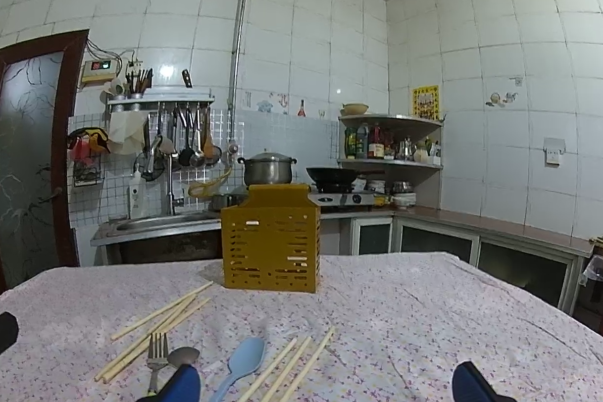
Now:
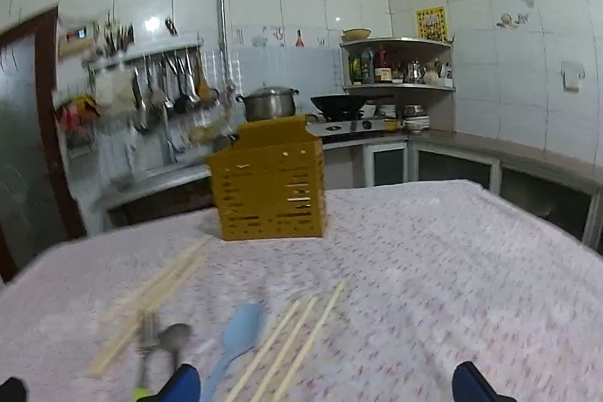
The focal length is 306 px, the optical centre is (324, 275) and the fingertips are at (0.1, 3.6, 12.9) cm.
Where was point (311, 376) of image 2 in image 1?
[307, 394]
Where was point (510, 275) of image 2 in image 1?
[478, 328]
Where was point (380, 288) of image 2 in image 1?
[365, 334]
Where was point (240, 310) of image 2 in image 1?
[244, 343]
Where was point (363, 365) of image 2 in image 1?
[351, 389]
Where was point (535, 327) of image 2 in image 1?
[499, 366]
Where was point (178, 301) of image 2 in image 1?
[186, 330]
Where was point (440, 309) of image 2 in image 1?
[416, 351]
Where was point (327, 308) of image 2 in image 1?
[320, 346]
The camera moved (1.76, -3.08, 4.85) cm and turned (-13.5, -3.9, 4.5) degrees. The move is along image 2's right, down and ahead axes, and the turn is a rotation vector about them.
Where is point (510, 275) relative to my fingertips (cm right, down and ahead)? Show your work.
In image 1: (478, 328)
Lens distortion: too large to triangulate
Estimated depth ≈ 28.5 cm
Right of the camera ≈ 20.0 cm
Down from the camera ≈ 0.0 cm
Offset = (right, down, depth) − fingertips = (20.0, 0.0, 28.5) − (0.1, 3.6, 12.9) = (19.9, -3.6, 15.6) cm
Would closing now pinch that exact spot? no
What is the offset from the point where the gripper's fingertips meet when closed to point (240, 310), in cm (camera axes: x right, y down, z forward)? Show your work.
In image 1: (244, 343)
Lens distortion: small
Corrected for the turn = (244, 343) rotated by (13.5, 3.9, -4.5) degrees = (270, 274)
Disparity in y = 274 − 310 = -36 px
Pixels from centre = 274 − 275 = -1 px
Depth = (focal length × move down − pixels from centre × move ahead) ÷ disparity = (306 × (-3.08) − (-1) × 4.85) ÷ (-36) = (-942.48 − (-4.85)) ÷ (-36) = -937.63 ÷ (-36) = 26.0 cm
Right of the camera ≈ -7.4 cm
Down from the camera ≈ 3.1 cm
Offset = (right, down, depth) − fingertips = (-7.4, 3.1, 26.0) − (0.1, 3.6, 12.9) = (-7.5, -0.5, 13.1) cm
Would closing now pinch that exact spot? no
